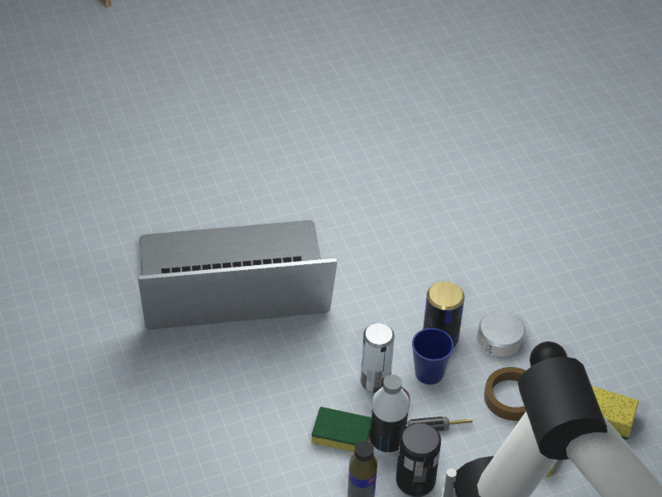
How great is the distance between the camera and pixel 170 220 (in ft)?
8.856

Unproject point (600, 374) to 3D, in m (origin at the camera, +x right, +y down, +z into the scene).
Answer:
(0.478, 0.224, 2.468)

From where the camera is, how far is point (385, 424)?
7.457 feet

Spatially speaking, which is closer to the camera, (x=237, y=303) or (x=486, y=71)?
(x=237, y=303)

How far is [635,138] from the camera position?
2.885 m

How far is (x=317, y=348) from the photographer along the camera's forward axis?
249.5cm

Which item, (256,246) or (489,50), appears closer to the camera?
(256,246)

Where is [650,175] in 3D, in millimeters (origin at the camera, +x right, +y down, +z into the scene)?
(646, -148, 2813)

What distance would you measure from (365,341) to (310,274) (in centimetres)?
15.3

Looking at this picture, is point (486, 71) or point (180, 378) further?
point (486, 71)

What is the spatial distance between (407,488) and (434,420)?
0.145 metres

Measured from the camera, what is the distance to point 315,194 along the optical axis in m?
2.756

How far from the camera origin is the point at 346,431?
2342 millimetres

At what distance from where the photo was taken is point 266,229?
267.3cm

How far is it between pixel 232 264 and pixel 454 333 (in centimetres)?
44.4

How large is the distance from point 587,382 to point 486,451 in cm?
43.0

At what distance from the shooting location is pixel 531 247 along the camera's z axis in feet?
8.768
